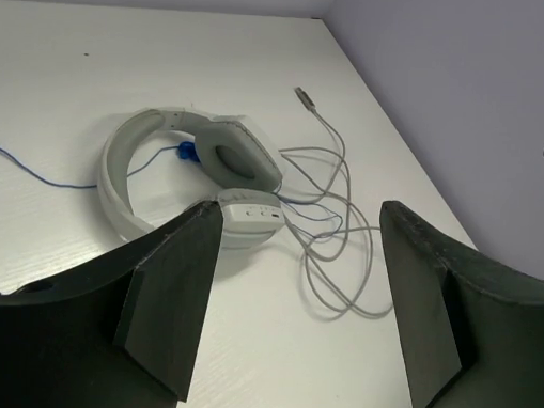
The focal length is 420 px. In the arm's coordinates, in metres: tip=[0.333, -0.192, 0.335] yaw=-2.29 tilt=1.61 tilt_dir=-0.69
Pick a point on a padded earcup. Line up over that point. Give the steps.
Padded earcup: pixel (232, 156)
Where the gripper would land: (91, 392)
Gap right in the image ≈ 0.064 m
Gap up in the image ≈ 0.254 m
Image right, in the arm's axes = (cos(yaw), sin(yaw)) = (cos(-2.29), sin(-2.29)) = (-0.659, -0.752)
Image up, in the arm's axes = (-sin(yaw), cos(yaw)) = (0.752, -0.659)
Move = gap right × image right + gap up × image up = 0.064 × (-0.659, -0.752) + 0.254 × (0.752, -0.659) = (0.149, -0.216) m
Target = tip + move = (0.333, -0.192) + (0.149, -0.216) = (0.482, -0.408) m
Distance to move = √(0.149² + (-0.216)²) = 0.262 m
Lined up to begin with (within 0.02 m)? 0.262 ≥ 0.02, so no
